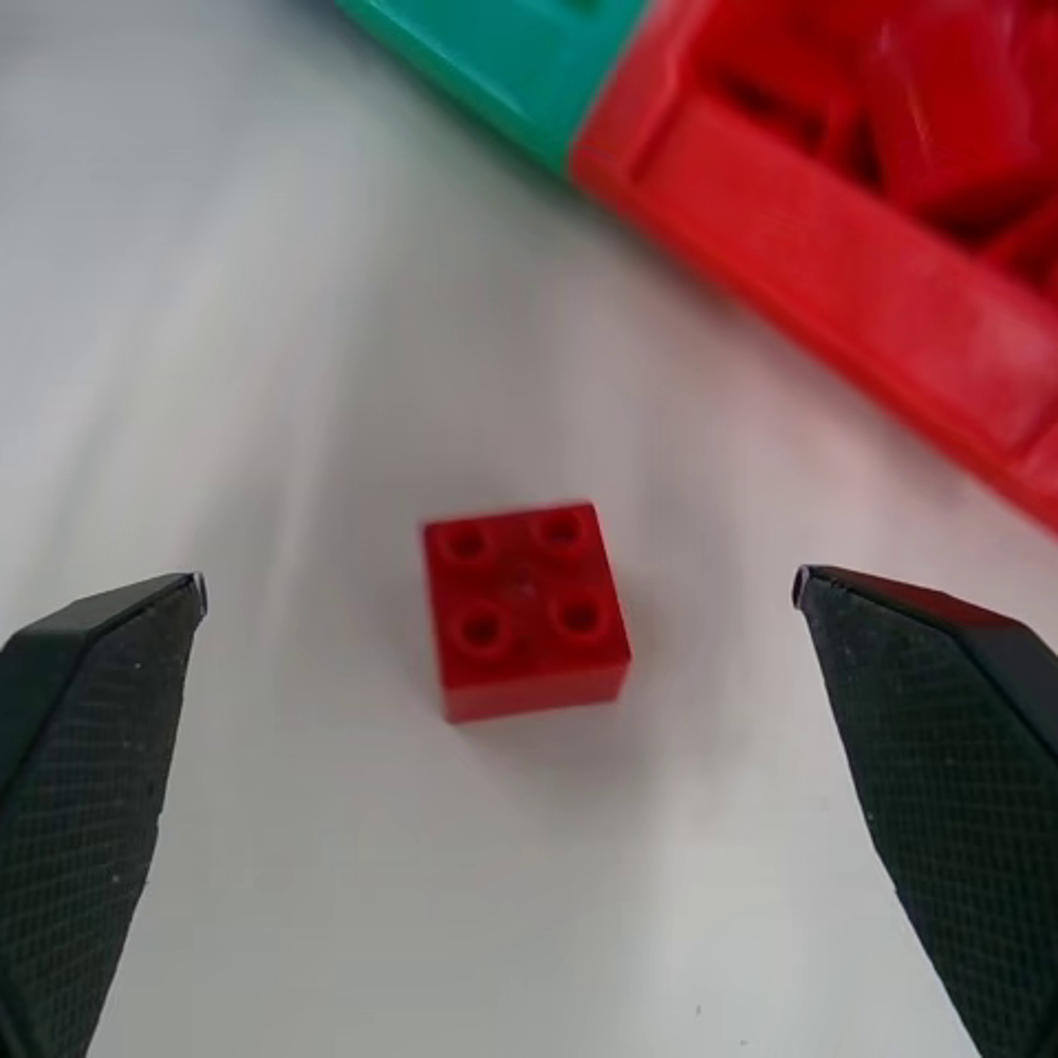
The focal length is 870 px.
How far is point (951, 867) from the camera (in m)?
0.073
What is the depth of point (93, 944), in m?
0.071
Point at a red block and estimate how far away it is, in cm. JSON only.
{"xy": [527, 618], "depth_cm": 14.5}
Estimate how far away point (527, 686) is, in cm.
14.4
